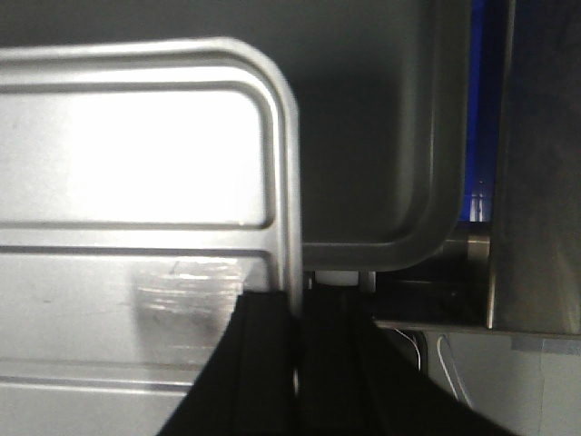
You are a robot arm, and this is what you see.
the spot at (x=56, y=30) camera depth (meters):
0.232
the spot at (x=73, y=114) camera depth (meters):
0.115
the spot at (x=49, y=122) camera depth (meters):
0.116
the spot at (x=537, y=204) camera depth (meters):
0.225
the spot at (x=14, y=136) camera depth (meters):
0.120
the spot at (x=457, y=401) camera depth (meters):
0.069
